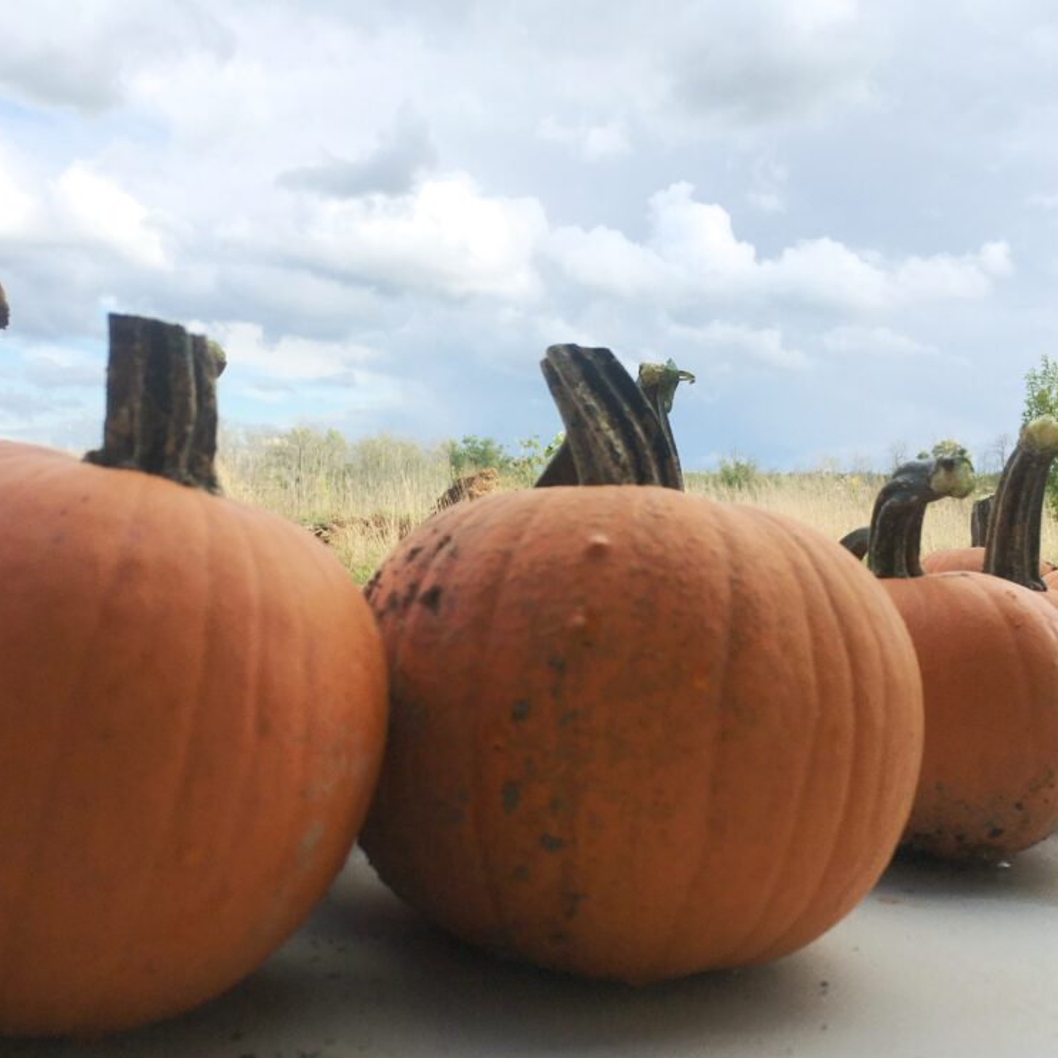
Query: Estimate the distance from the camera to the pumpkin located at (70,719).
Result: 21.2 inches
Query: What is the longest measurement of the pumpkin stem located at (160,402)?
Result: 2.4 inches
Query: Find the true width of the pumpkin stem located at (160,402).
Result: 1.6 inches
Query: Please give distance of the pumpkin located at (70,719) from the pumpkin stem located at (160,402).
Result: 5.3 inches
